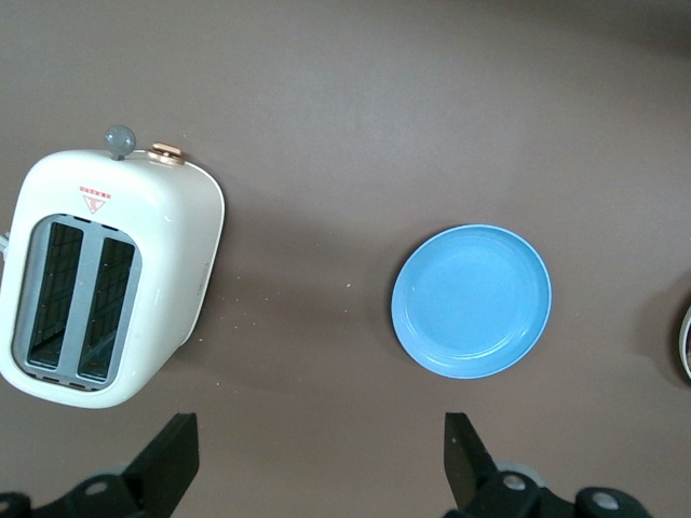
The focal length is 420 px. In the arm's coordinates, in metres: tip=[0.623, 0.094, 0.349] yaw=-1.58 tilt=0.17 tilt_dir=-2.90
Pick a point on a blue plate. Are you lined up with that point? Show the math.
Blue plate: pixel (471, 302)
Going straight down, the gripper lands at: (328, 242)
Gap right in the picture ≈ 0.179 m
Gap up in the picture ≈ -0.081 m
Picture right, in the arm's axes = (cos(yaw), sin(yaw)) = (cos(-1.58), sin(-1.58)) = (-0.009, -1.000)
Picture up, in the arm's axes = (-sin(yaw), cos(yaw)) = (1.000, -0.009)
Move = gap right × picture right + gap up × picture up = 0.179 × (-0.009, -1.000) + (-0.081) × (1.000, -0.009) = (-0.083, -0.178) m
New position = tip + move = (0.623, 0.094) + (-0.083, -0.178) = (0.540, -0.084) m
Distance to move = √((-0.083)² + (-0.178)²) = 0.196 m
Lined up (within 0.02 m)? 0.196 ≥ 0.02, so no
